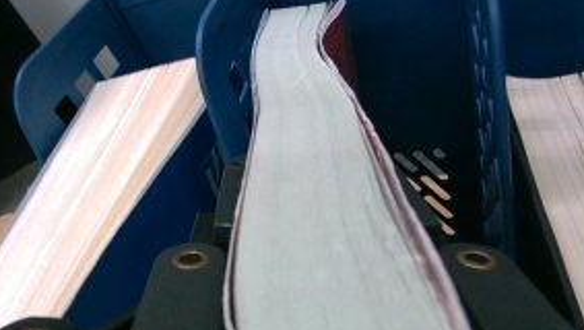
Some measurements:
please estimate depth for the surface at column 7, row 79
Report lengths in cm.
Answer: Roughly 138.4 centimeters
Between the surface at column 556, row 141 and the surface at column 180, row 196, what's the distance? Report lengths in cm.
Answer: Roughly 12.5 centimeters
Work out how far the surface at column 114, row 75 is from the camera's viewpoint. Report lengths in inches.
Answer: Roughly 8.6 inches
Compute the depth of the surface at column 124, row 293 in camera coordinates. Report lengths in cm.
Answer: Roughly 13.6 centimeters
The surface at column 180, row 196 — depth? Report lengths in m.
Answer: Roughly 0.157 meters
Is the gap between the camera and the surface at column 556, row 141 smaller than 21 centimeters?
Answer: Yes
